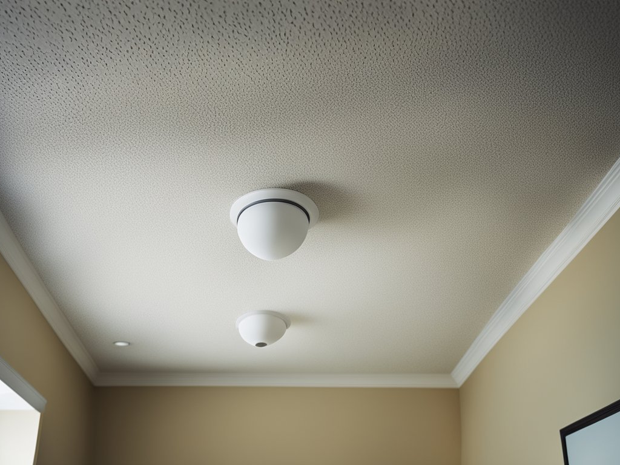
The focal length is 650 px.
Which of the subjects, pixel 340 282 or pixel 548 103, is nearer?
pixel 548 103

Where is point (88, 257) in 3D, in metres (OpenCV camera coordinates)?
(-0.99, 0.11, 2.85)

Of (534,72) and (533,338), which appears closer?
(534,72)

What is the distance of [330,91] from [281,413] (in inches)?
120

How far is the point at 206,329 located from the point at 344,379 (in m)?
1.29

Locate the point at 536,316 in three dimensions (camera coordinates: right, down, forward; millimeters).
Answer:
(1056, 391, 3089)

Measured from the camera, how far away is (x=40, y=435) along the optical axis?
3258 mm

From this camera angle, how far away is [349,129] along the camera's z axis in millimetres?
2117

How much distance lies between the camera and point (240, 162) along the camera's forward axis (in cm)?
226

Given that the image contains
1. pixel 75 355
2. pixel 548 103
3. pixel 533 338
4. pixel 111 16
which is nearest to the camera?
pixel 111 16

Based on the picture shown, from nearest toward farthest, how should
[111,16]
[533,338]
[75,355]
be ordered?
[111,16] → [533,338] → [75,355]

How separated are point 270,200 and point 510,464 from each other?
2.00 meters

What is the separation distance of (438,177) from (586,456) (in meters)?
1.21

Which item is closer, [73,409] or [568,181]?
[568,181]

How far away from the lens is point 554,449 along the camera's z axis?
2.86 metres

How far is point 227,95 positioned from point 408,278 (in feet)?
4.87

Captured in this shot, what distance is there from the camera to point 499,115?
207 cm

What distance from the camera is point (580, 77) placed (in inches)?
76.2

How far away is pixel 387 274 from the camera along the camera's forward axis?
306 cm

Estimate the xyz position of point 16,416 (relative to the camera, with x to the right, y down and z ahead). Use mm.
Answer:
(-1470, 924, 3181)

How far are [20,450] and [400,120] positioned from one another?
249 cm

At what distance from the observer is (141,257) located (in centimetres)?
286

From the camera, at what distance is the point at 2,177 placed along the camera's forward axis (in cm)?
231
